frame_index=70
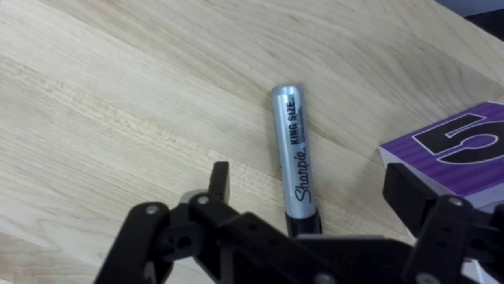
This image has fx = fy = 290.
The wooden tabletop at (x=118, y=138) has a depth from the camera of 20.0cm.
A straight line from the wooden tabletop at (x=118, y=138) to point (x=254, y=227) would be 14.6cm long.
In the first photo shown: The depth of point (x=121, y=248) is 8.7cm.
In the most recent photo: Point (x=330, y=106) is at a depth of 19.9cm.
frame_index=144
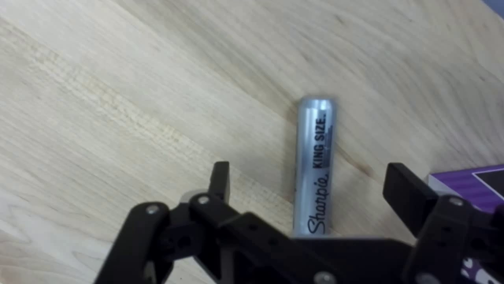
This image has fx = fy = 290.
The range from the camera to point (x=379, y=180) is 18.0cm.
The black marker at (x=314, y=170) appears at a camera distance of 15.7cm.
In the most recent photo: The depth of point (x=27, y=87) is 16.5cm.
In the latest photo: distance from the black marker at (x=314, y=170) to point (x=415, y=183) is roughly 4.8cm
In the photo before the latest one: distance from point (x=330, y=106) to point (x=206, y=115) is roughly 8.5cm
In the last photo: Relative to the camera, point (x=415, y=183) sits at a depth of 13.4cm.
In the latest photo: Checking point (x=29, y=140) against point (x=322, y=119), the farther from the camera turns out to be point (x=29, y=140).
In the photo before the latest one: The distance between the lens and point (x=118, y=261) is 8.2cm.
